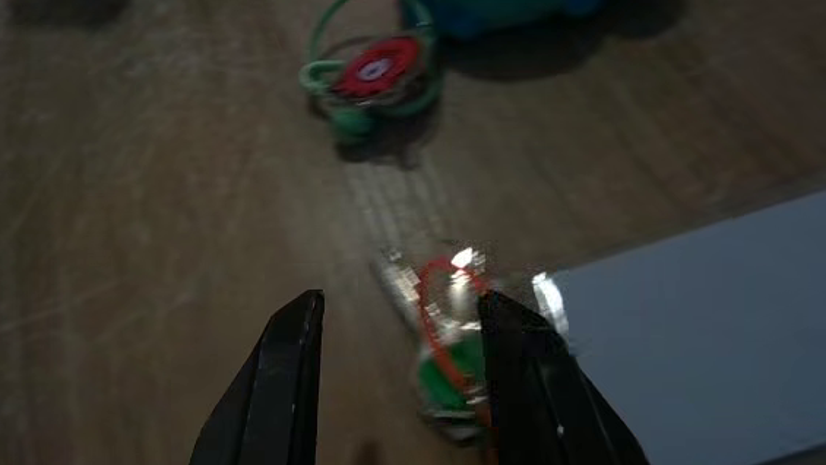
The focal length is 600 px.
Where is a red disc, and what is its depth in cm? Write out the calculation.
Pixel: (382, 65)
Endpoints: (343, 95), (416, 41)
Apparent size = sqrt((416 - 343)^2 + (95 - 41)^2) = 91 px
Real size ≈ 3.1 cm
Depth = focal length * real size / apparent size = 600 * 3.1 / 91 = 20.4 cm
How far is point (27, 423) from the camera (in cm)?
17.5
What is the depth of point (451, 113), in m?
0.199
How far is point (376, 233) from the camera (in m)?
0.184
